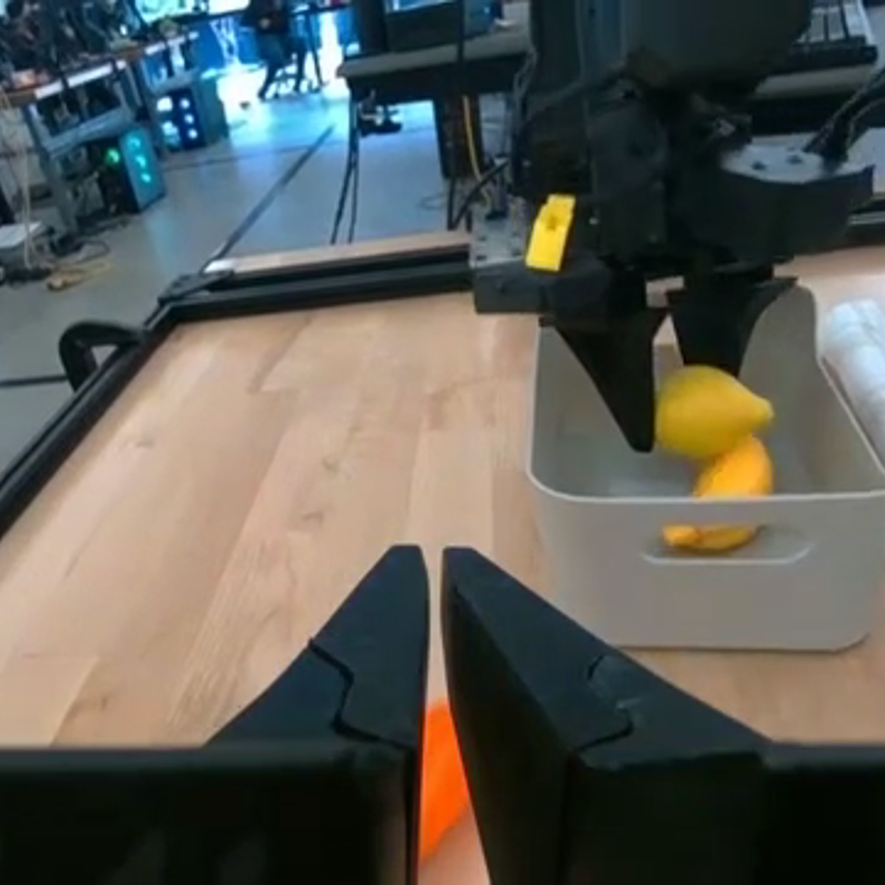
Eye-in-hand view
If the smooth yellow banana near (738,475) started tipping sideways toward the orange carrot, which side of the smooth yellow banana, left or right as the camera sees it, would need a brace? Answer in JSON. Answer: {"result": "left"}
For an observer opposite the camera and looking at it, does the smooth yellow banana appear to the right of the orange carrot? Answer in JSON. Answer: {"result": "no"}
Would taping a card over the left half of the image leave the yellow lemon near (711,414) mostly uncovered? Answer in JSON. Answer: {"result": "yes"}
